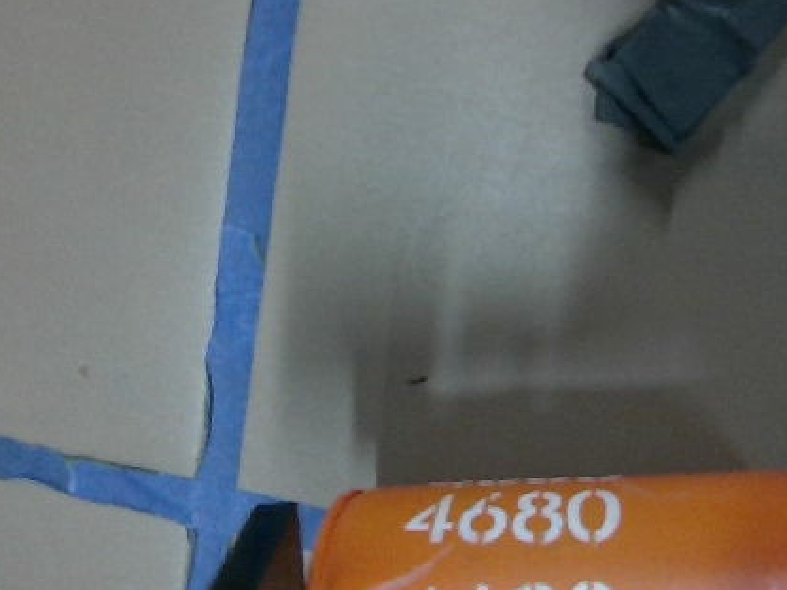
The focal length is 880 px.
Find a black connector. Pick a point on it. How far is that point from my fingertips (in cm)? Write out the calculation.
Where the fingertips would meet: at (561, 518), depth ≈ 16.0 cm
Black connector: at (663, 76), depth ≈ 14.7 cm
Ahead = object depth − fingertip depth = 14.7 − 16.0 = -1.3 cm
Right of the fingertips ≈ 1.6 cm
Down from the fingertips ≈ -7.9 cm
Total distance = √(ahead² + right² + down²) = √((-1.3)² + 1.6² + (-7.9)²) = 8.2 cm
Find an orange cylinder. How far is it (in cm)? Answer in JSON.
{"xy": [704, 564], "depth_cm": 12.9}
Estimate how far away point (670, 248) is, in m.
0.165
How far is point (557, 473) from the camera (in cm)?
17.3
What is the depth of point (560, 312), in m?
0.169
